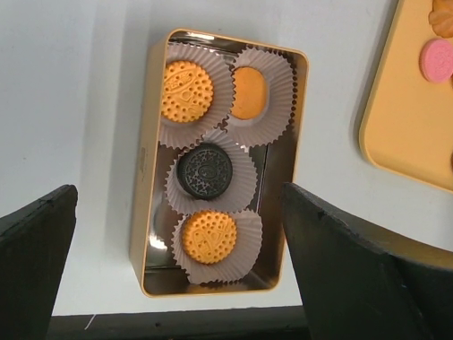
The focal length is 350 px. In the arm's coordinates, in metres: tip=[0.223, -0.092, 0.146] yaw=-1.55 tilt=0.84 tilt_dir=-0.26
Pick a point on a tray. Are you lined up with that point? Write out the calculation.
Tray: pixel (412, 133)
Spot straight below the gripper: (127, 158)
Error right in the image ~ 0.300 m
Error up in the image ~ 0.016 m
Image right, in the arm's axes = (cos(yaw), sin(yaw)) = (cos(-1.55), sin(-1.55)) = (0.021, -1.000)
Image up, in the arm's axes = (-sin(yaw), cos(yaw)) = (1.000, 0.021)
Move = error right * image right + error up * image up = 0.300 * (0.021, -1.000) + 0.016 * (1.000, 0.021) = (0.022, -0.300) m
Target = tip + move = (0.223, -0.092) + (0.022, -0.300) = (0.245, -0.392) m
Distance to move = sqrt(0.022**2 + (-0.300)**2) = 0.301 m
Lined up (within 0.02 m)? 0.301 >= 0.02, so no
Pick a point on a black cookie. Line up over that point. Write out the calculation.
Black cookie: pixel (205, 169)
Spot straight below the gripper: (127, 158)
Error right in the image ~ 0.061 m
Error up in the image ~ -0.009 m
Image right, in the arm's axes = (cos(yaw), sin(yaw)) = (cos(-1.55), sin(-1.55)) = (0.021, -1.000)
Image up, in the arm's axes = (-sin(yaw), cos(yaw)) = (1.000, 0.021)
Move = error right * image right + error up * image up = 0.061 * (0.021, -1.000) + (-0.009) * (1.000, 0.021) = (-0.008, -0.061) m
Target = tip + move = (0.223, -0.092) + (-0.008, -0.061) = (0.215, -0.153) m
Distance to move = sqrt((-0.008)**2 + (-0.061)**2) = 0.062 m
Lined up before moving (within 0.02 m)? 0.062 >= 0.02, so no
